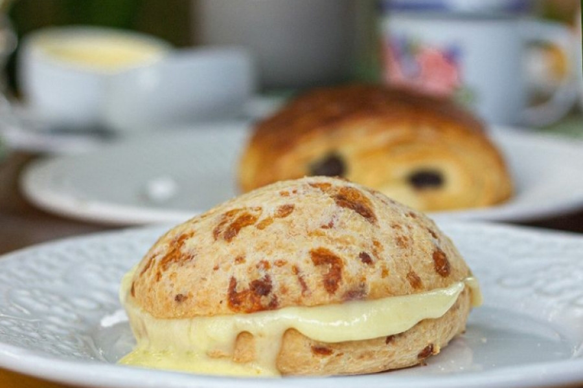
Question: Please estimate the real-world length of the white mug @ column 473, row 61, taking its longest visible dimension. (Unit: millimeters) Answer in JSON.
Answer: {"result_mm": 101}

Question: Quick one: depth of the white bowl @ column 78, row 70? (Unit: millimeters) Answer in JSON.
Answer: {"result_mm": 773}

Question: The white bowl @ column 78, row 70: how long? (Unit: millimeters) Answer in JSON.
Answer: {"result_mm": 84}

